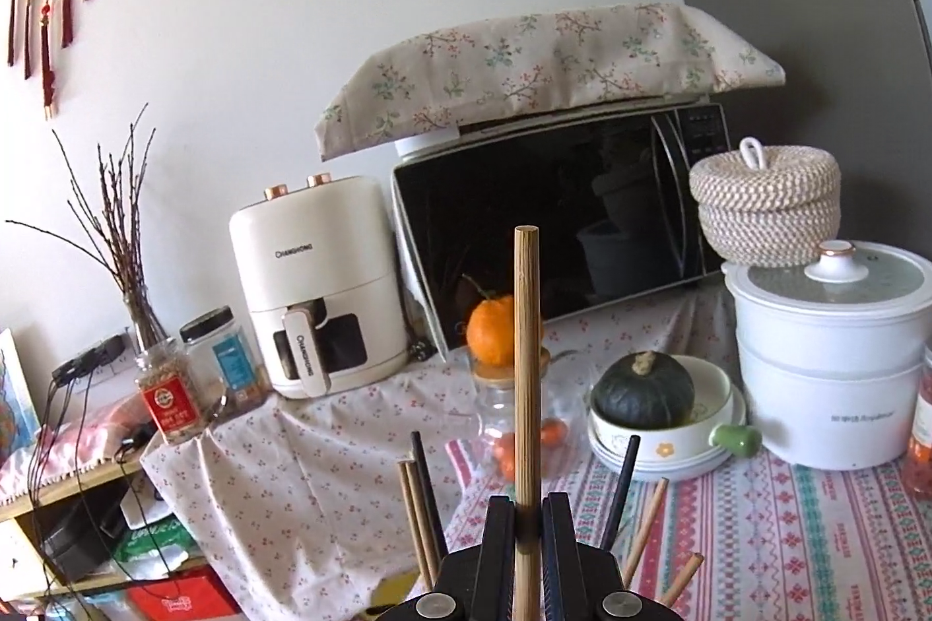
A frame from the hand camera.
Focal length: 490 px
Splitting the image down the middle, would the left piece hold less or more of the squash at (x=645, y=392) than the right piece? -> less
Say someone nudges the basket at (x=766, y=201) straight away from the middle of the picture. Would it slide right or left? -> right
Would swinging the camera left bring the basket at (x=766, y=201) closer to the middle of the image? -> no
